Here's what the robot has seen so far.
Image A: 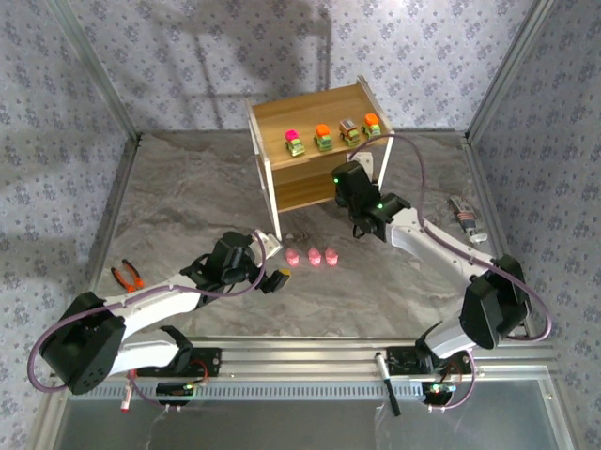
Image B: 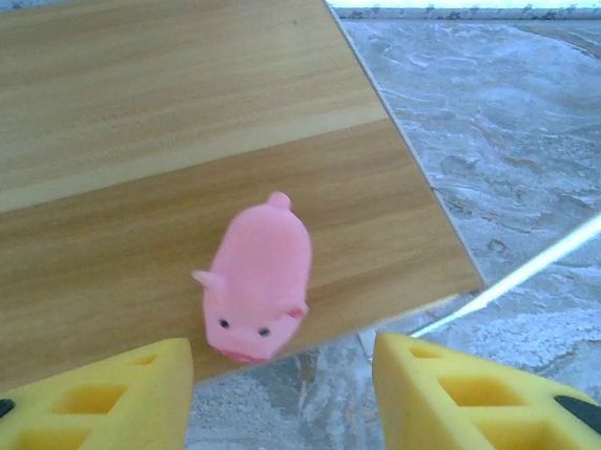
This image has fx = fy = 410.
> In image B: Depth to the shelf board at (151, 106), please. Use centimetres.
around 17.8 cm
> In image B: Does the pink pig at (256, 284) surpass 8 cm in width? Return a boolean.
false
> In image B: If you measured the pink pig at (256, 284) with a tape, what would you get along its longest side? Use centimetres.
around 4.5 cm
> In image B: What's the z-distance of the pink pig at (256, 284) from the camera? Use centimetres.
around 11.4 cm
